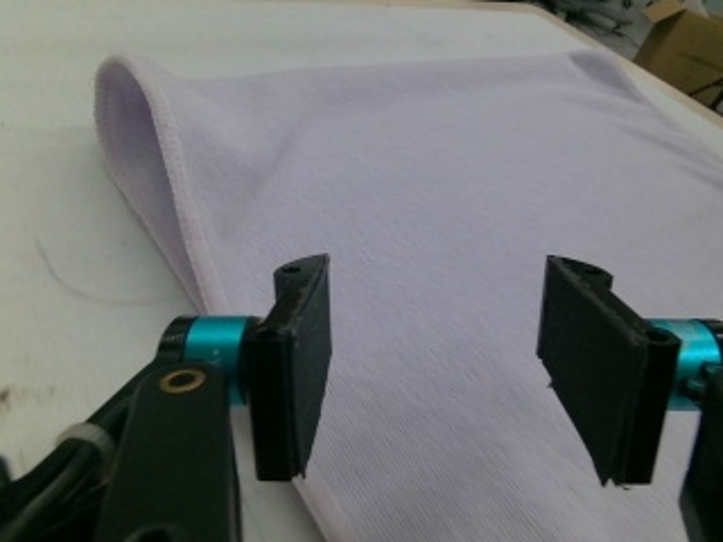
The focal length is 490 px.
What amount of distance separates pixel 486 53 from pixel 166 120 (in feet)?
0.962

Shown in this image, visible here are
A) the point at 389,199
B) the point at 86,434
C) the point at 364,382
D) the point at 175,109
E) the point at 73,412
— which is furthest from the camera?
the point at 389,199

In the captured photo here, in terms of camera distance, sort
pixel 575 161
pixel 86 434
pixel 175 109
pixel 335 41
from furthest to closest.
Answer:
pixel 335 41 → pixel 575 161 → pixel 175 109 → pixel 86 434

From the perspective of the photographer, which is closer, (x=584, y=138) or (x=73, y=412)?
(x=73, y=412)

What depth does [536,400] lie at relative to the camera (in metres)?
0.158

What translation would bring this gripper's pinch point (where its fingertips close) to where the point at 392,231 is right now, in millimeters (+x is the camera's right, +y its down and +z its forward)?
(-4, -22, 87)

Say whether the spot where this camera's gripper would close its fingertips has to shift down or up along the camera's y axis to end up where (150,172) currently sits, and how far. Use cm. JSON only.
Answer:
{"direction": "up", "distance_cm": 4.1}

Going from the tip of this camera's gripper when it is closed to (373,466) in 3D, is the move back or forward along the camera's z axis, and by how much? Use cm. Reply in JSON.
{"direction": "forward", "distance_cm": 2.0}

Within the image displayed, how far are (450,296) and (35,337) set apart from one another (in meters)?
0.130

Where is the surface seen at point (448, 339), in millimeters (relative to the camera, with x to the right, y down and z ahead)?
(30, 24, 168)

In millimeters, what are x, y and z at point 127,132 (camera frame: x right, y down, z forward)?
(-84, -50, 181)

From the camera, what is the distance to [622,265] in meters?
0.222

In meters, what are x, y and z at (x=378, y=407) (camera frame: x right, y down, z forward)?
(0.005, 0.040, 0.144)

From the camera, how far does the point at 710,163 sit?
0.326 m

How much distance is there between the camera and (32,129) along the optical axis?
0.196m

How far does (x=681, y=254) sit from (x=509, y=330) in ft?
0.431

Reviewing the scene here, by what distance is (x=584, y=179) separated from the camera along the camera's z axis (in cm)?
26.8

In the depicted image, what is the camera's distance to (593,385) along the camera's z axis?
0.253 ft

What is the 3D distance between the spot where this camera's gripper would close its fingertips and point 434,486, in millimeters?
56

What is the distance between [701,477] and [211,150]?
0.549ft

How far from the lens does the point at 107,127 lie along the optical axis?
0.180 m

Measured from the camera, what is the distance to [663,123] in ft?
1.159

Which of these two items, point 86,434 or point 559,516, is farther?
point 559,516

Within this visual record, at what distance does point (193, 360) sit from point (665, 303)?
0.210 m

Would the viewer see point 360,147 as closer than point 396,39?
Yes

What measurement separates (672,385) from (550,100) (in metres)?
0.304

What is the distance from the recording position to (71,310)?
0.145 meters
